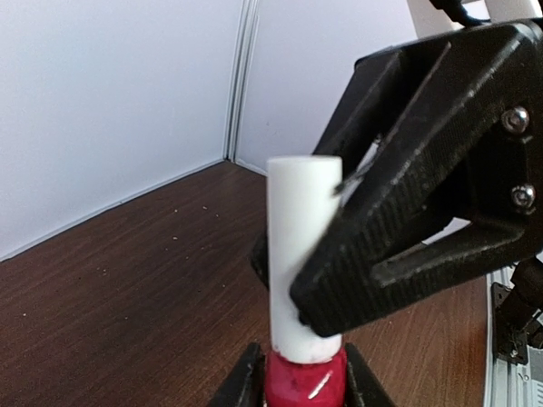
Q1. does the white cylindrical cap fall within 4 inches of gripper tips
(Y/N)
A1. Y

